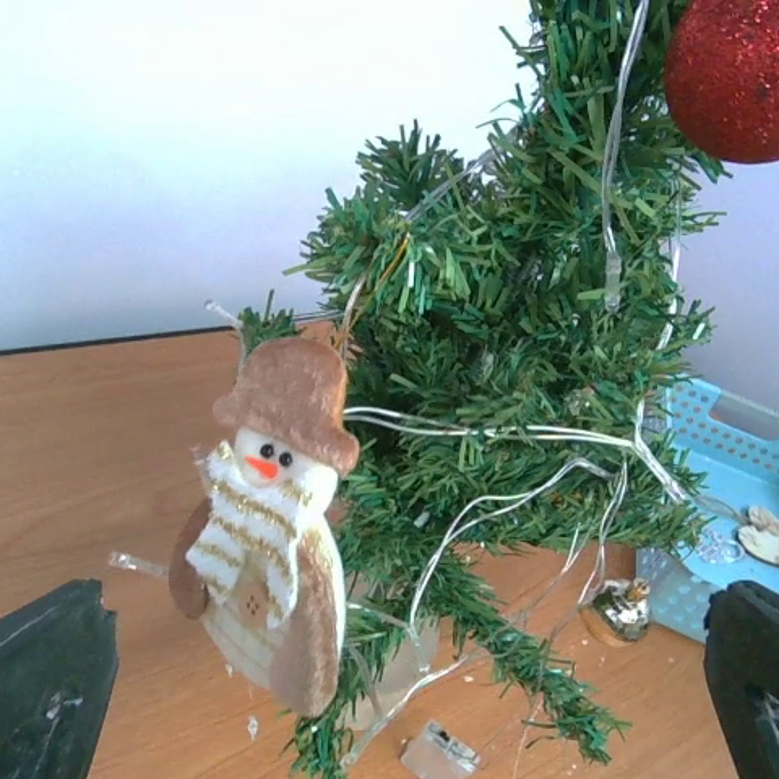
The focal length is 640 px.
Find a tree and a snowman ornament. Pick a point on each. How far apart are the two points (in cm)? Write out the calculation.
Tree: pixel (469, 266), depth ≈ 21.0 cm
Snowman ornament: pixel (253, 560), depth ≈ 20.4 cm
Gap across the image ≈ 11.9 cm
Depth gap = 21.0 − 20.4 = 0.6 cm
Total distance = √(gap across the image² + depth gap²) = √(11.9² + 0.6²) = 11.9 cm
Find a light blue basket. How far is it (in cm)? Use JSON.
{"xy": [770, 461], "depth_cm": 71.0}
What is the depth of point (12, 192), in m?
0.493
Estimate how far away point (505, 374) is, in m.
0.195
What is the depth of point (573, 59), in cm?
17.7
